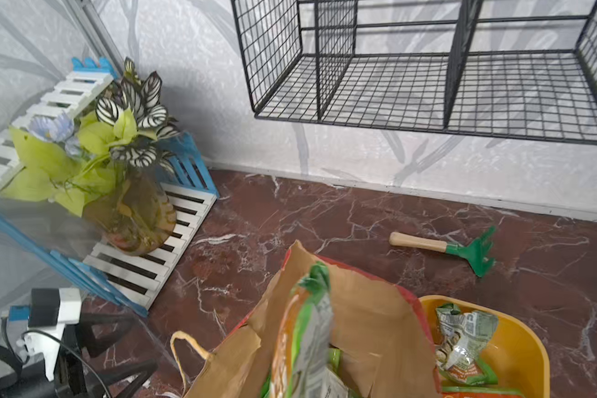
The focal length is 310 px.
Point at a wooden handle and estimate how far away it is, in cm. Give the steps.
Pixel: (399, 239)
Edges: (389, 238), (446, 246)
Apparent size = sqrt((446 - 389)**2 + (246 - 238)**2) = 58 px
Physical size ~ 9.3 cm
Distance = focal length * physical size / apparent size = 310 * 9.3 / 58 = 49.7 cm
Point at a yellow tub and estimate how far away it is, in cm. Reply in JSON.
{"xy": [515, 354], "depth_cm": 40.8}
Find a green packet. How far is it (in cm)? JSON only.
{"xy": [466, 329], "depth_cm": 38.5}
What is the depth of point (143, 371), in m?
0.381
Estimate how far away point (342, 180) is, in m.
0.673
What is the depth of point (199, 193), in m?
0.711
